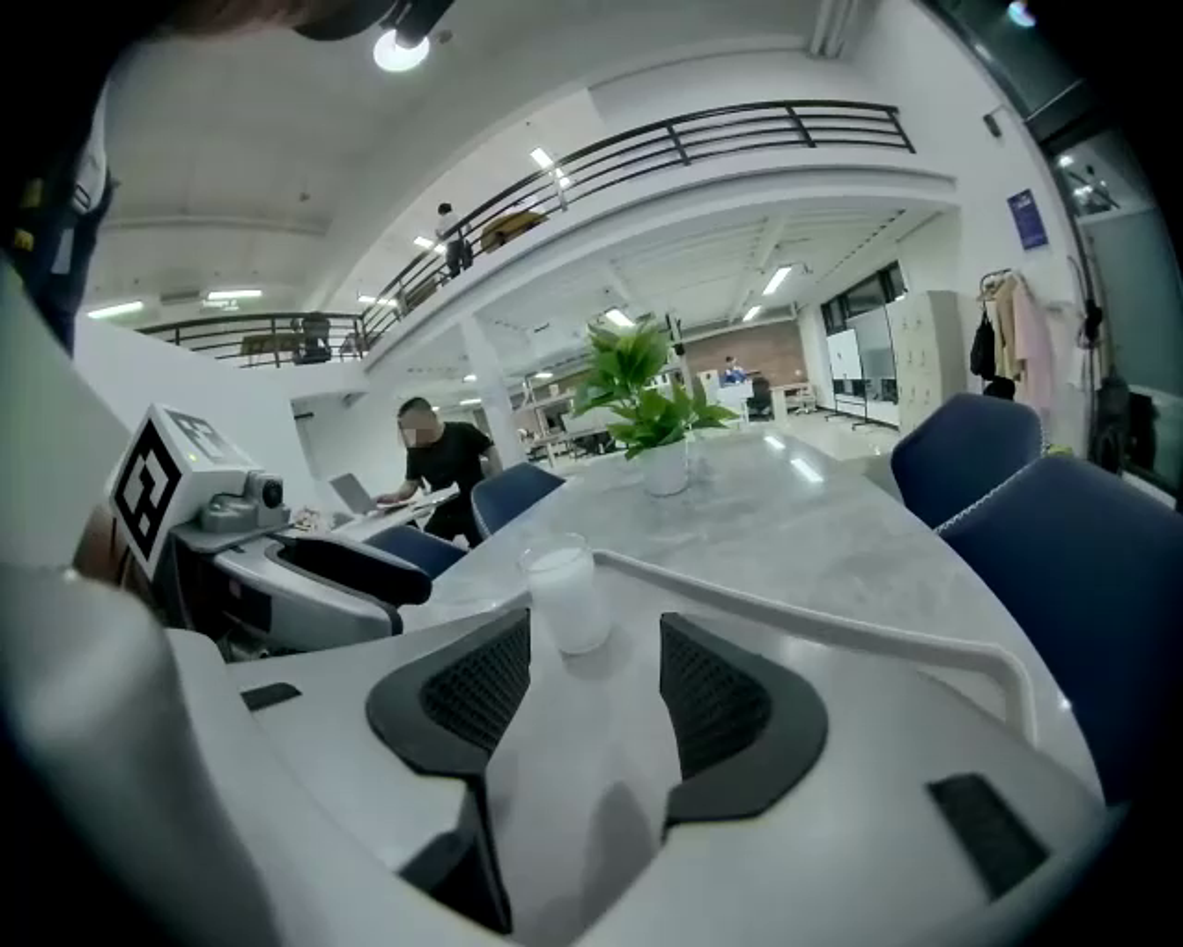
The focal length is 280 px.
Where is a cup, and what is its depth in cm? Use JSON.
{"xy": [564, 594], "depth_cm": 18.2}
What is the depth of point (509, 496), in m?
0.767
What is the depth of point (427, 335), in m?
2.934
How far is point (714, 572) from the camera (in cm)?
25.9
